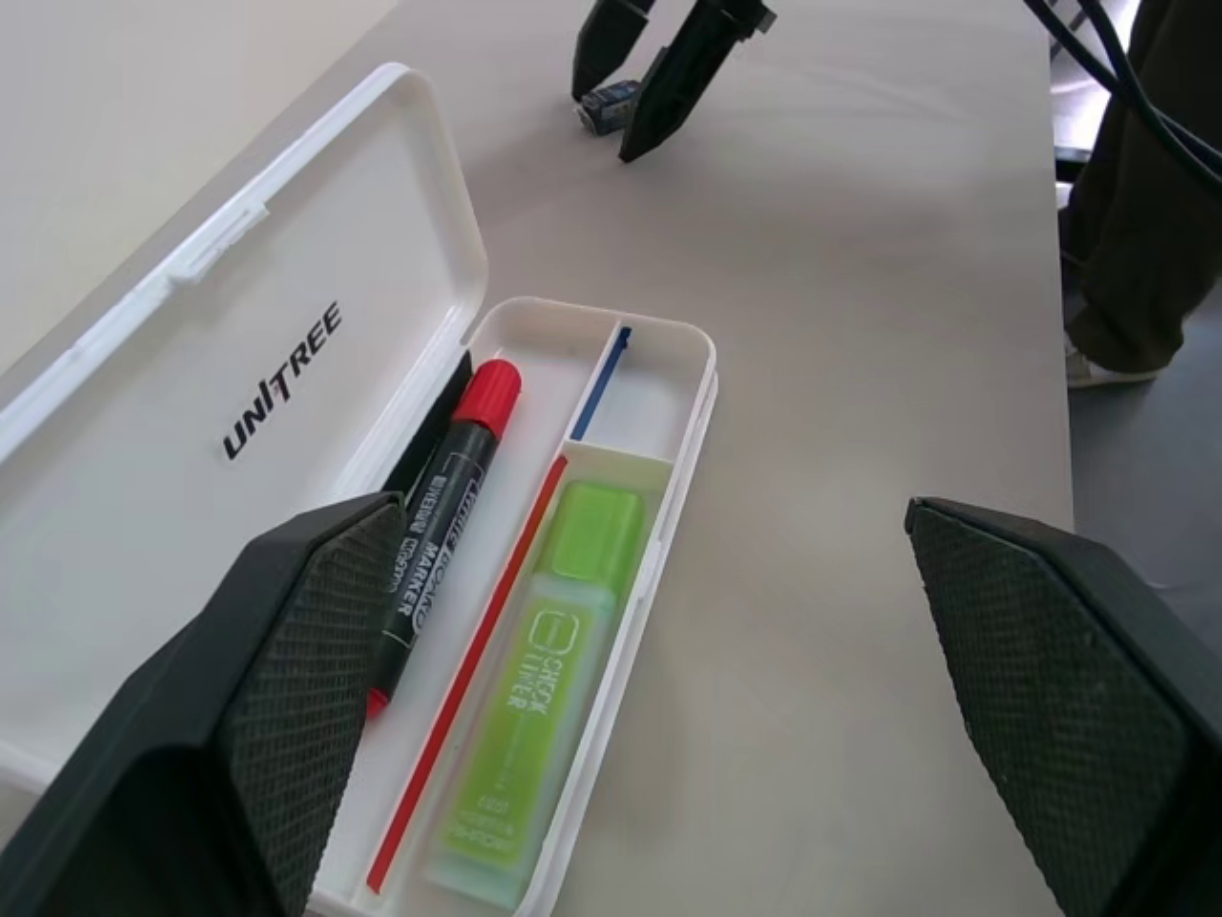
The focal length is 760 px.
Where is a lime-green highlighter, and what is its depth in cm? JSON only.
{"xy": [485, 845], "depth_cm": 18.3}
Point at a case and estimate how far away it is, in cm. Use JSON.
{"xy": [256, 390], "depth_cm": 19.7}
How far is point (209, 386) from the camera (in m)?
0.18
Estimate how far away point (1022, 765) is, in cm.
7.6
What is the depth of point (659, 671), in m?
0.21
